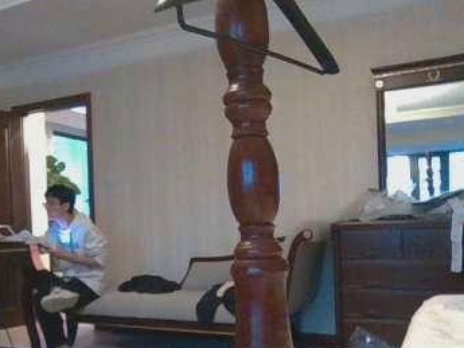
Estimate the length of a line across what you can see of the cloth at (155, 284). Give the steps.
Real size ≈ 46.2 cm
Opposite edges: (121, 284), (178, 284)
Size in the image = 178 - 121 = 57 px
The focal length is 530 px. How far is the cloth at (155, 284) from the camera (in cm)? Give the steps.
Distance = focal length · real size / size in the image = 530 · 46.2 / 57 = 429.6 cm
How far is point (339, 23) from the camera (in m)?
3.662
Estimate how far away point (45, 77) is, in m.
4.909
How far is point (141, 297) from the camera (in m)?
3.742
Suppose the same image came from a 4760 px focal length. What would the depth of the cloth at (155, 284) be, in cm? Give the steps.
Distance = focal length · real size / size in the image = 4760 · 46.2 / 57 = 3858.1 cm
